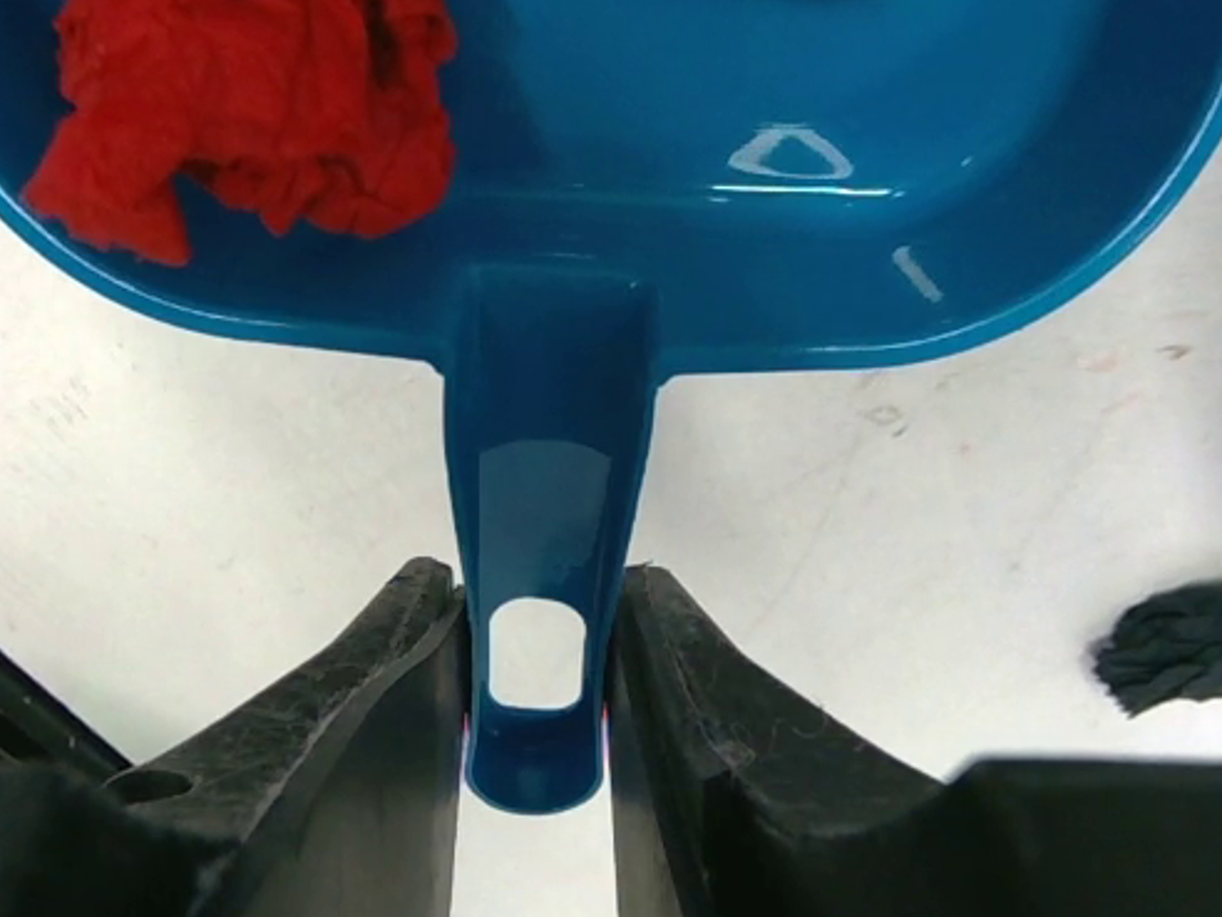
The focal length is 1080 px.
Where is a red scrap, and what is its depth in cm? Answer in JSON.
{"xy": [252, 36], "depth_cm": 8.1}
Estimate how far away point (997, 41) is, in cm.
10.9
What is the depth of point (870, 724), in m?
0.31
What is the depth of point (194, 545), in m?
0.25
